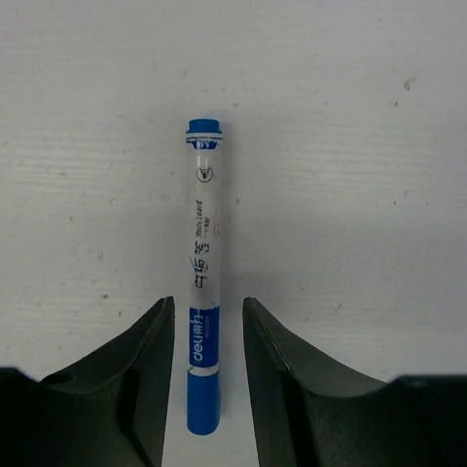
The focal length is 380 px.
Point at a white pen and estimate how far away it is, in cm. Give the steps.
Location: (205, 243)
Endpoints: (203, 118), (203, 435)
Apparent span = 435 - 118 = 317 px
Physical span: about 14.3 cm
Distance = focal length * physical span / apparent span = 380 * 14.3 / 317 = 17.1 cm
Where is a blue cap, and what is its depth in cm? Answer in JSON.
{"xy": [203, 399], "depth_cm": 17.5}
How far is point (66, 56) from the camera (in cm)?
16.4
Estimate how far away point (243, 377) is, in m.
0.186
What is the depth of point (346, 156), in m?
0.163
